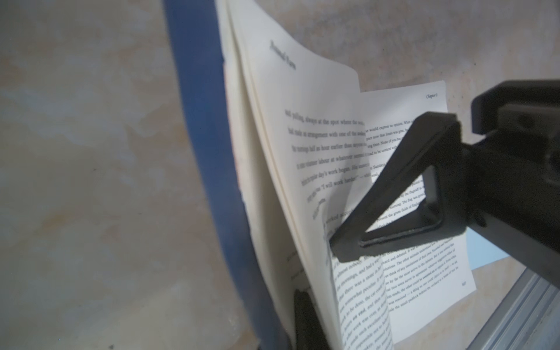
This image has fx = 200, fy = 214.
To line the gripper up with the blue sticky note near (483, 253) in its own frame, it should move 0.235 metres to the right and 0.089 metres down.
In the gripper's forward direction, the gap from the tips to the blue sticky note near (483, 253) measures 0.104 metres.
